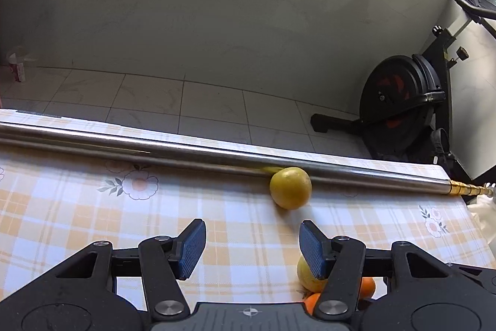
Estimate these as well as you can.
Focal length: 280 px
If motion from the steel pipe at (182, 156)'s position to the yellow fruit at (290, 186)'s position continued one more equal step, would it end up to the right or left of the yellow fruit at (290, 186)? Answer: right
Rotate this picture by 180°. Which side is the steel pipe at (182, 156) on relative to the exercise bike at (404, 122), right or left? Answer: right
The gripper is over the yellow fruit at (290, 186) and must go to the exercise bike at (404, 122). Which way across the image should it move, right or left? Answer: right
